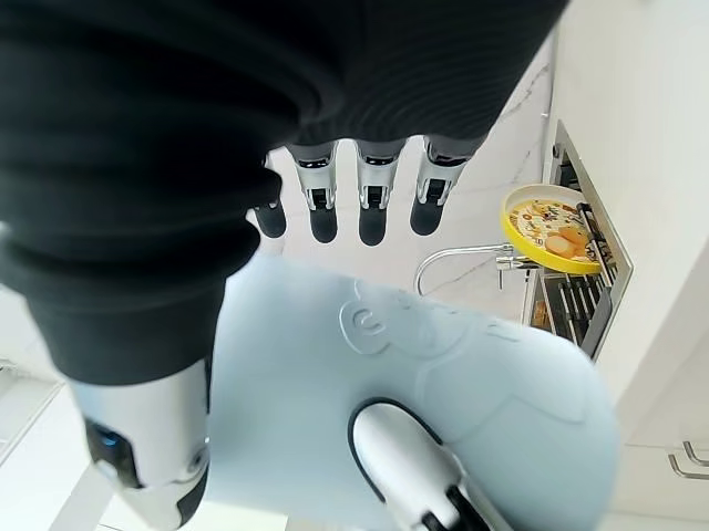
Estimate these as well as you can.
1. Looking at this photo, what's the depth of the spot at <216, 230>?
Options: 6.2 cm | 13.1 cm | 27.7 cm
6.2 cm
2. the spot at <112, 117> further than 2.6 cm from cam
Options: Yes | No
Yes
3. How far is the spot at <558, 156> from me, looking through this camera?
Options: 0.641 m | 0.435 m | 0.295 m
0.641 m
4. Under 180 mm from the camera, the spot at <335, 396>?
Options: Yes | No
Yes
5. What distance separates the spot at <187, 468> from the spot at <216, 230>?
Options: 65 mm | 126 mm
65 mm
